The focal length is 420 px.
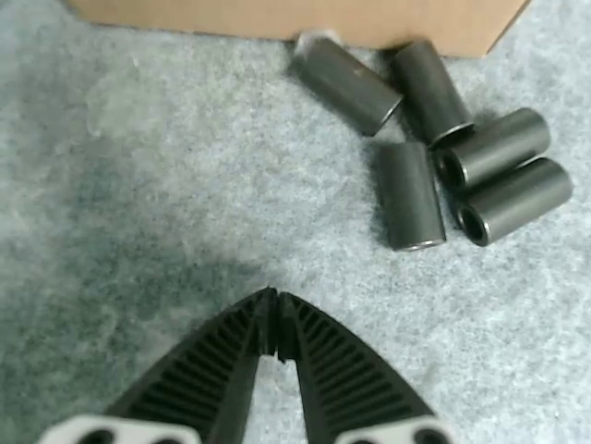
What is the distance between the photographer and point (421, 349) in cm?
13.9

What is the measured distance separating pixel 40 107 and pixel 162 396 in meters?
0.117

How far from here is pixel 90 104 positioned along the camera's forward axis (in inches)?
5.79

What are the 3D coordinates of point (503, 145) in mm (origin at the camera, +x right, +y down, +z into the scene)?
(64, -25, 137)

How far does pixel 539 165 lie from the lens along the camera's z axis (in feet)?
0.458

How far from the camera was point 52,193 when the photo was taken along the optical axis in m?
0.140

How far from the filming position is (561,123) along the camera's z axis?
0.515 ft

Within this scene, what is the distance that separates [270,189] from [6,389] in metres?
0.104

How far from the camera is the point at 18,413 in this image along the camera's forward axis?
0.127 metres

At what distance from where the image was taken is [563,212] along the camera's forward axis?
15.1 cm

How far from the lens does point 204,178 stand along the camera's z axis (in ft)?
0.475

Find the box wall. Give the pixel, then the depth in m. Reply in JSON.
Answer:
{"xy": [278, 17], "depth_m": 0.142}

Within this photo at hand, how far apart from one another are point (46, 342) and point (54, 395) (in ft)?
0.054

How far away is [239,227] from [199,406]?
0.069 metres

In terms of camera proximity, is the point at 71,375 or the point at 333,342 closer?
the point at 333,342

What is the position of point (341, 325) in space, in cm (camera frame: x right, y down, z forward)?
(0.9, 2.7, 10.8)

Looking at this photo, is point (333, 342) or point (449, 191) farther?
point (449, 191)
